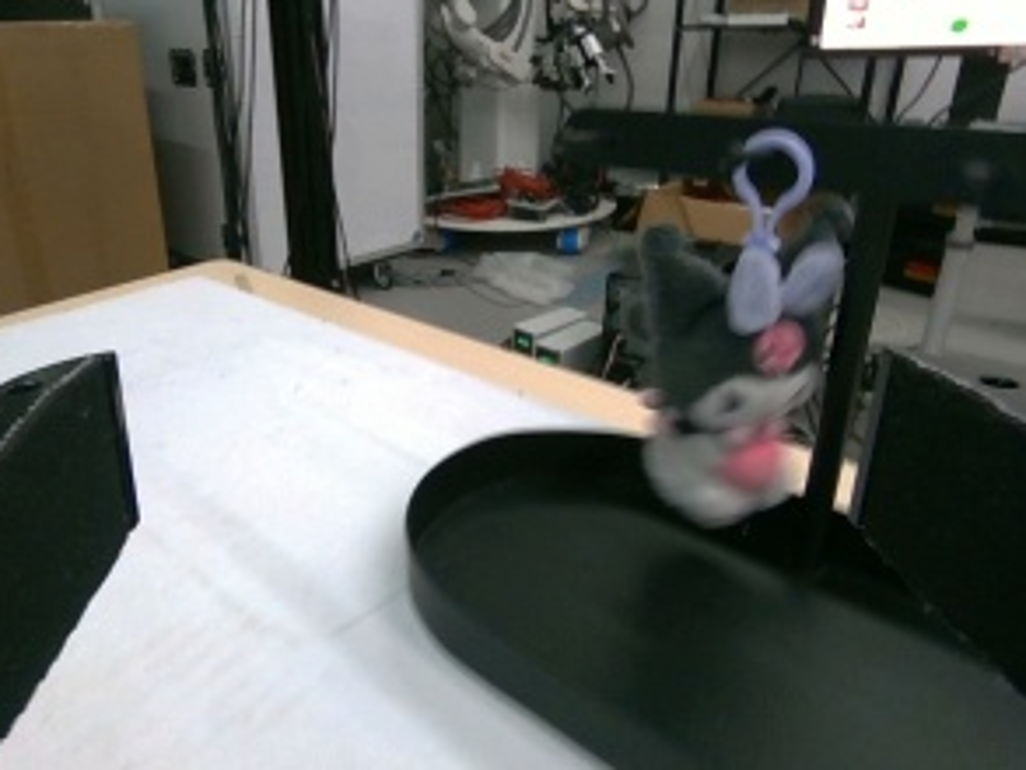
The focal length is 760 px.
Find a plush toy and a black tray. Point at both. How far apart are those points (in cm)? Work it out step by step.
Plush toy: at (737, 323), depth: about 27.2 cm
Black tray: at (702, 659), depth: about 29.0 cm
Offset in the image plane: about 12.8 cm
Depth offset = 29.0 - 27.2 = 1.8 cm
Distance = sqrt(offset in the image plane^2 + depth offset^2) = sqrt(12.8^2 + 1.8^2) = 12.9 cm
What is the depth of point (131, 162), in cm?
200.1
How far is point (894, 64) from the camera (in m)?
2.567
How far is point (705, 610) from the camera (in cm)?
31.4
